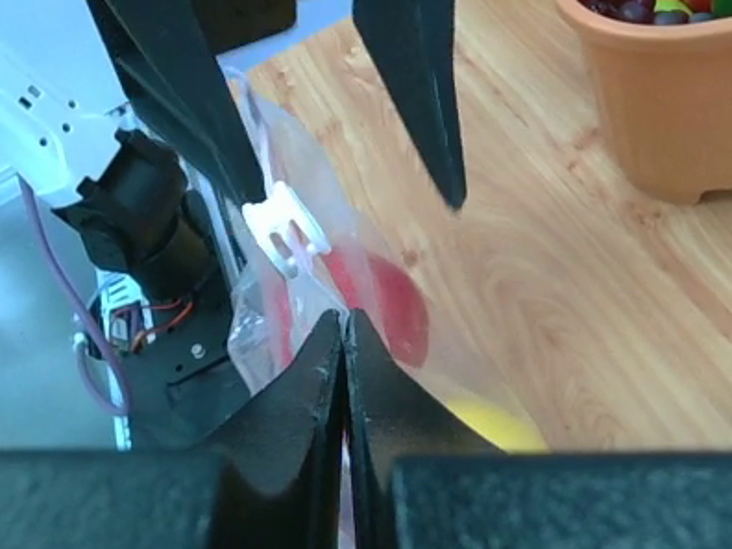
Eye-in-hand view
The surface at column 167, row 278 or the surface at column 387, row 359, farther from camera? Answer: the surface at column 167, row 278
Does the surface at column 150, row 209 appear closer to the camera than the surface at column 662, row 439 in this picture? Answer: nope
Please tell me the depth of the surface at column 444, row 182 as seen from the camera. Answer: ~8.5 in
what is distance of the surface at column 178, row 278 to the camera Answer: ~22.4 in
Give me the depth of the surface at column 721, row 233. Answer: ~18.5 in
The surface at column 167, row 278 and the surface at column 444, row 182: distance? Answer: ~15.6 in
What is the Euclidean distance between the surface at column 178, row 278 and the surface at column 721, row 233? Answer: ~15.6 in
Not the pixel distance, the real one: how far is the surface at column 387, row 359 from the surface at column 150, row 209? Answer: ~16.9 in
